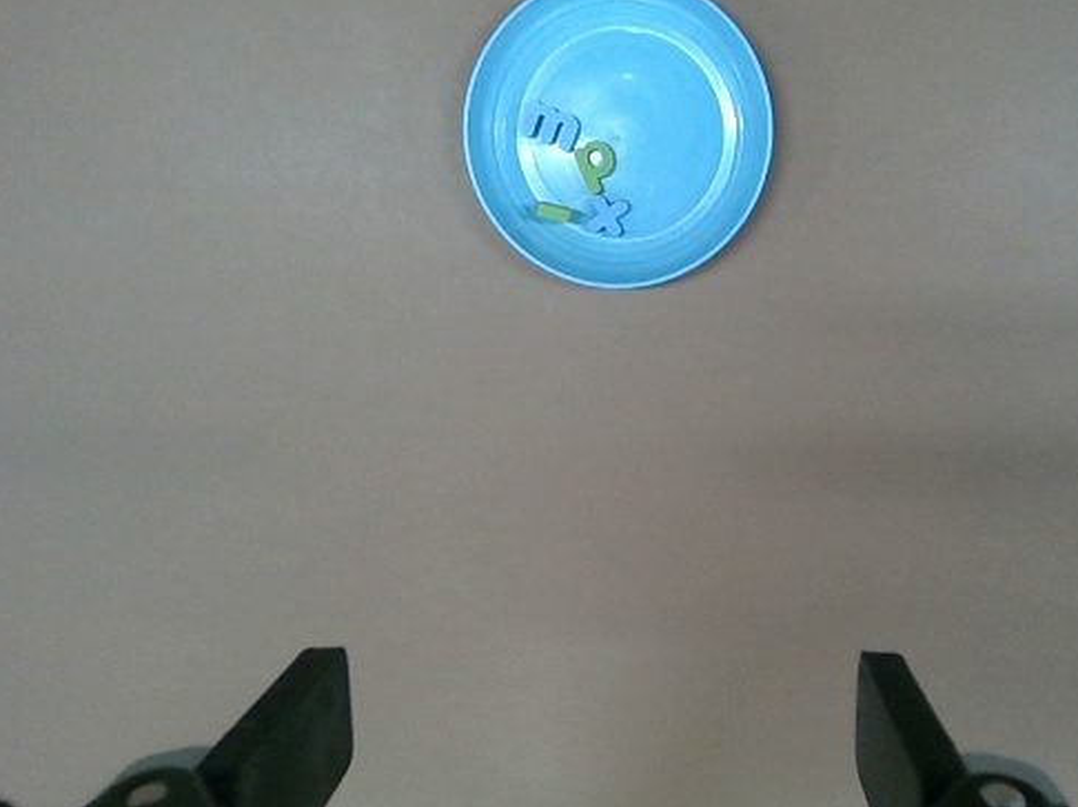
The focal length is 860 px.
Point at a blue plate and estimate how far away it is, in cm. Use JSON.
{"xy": [693, 54], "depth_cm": 55.2}
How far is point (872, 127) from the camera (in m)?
0.567
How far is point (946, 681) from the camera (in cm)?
63.2
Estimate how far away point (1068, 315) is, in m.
0.583
